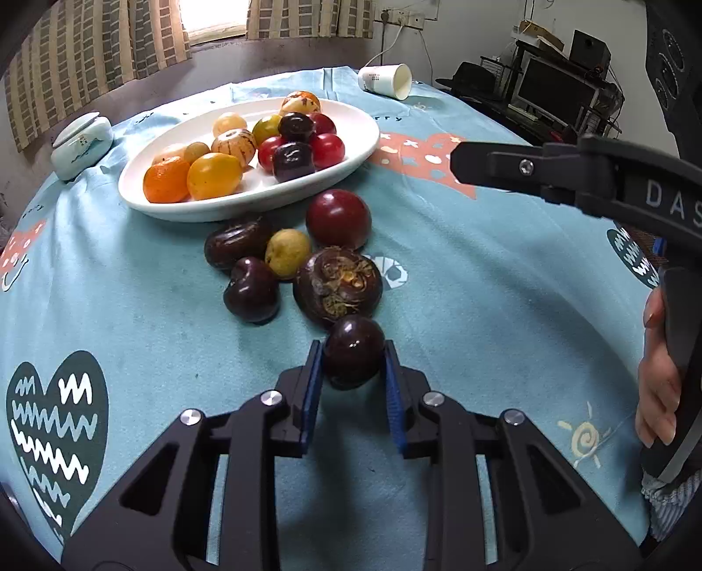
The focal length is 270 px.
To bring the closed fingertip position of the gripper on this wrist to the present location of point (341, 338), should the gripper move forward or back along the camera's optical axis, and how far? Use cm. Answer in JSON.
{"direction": "back", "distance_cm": 2.5}

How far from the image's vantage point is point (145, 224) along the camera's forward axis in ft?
0.573

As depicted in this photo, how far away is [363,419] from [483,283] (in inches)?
4.43

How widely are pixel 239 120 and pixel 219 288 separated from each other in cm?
20.2

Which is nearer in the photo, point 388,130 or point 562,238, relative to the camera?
point 562,238

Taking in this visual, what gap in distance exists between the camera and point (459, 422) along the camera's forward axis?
0.215 ft

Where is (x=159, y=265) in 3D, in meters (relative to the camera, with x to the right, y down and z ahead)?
(-0.132, -0.009, 0.152)

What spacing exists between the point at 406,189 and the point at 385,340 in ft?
0.463

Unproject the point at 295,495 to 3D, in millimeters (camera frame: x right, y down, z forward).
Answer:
(-23, 91, 84)

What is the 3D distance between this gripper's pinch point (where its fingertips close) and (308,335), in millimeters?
22

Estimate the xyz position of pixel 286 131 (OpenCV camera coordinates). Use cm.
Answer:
(-5.0, -11.3, 18.2)

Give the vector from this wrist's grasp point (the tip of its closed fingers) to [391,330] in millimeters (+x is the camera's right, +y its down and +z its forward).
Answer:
(22, -7, 8)

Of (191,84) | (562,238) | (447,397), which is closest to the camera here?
(447,397)

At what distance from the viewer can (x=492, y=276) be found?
0.164 metres

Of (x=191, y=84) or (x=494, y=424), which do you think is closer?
(x=494, y=424)

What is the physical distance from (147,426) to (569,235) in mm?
356

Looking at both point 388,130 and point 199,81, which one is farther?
point 199,81

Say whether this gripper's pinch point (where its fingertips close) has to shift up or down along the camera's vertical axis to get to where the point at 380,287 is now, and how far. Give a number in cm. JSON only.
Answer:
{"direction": "up", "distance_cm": 3.0}

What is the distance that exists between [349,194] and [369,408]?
0.388 ft

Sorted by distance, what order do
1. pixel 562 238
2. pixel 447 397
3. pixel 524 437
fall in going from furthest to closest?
pixel 562 238, pixel 447 397, pixel 524 437

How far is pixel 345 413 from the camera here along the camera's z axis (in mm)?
110

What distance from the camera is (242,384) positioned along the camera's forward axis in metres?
0.115

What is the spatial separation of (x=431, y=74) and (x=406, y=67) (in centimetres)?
93.4

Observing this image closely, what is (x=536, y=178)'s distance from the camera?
7.0 centimetres

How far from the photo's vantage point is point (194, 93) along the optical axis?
0.721 metres

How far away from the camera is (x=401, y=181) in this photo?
222 mm

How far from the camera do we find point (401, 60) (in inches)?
35.62
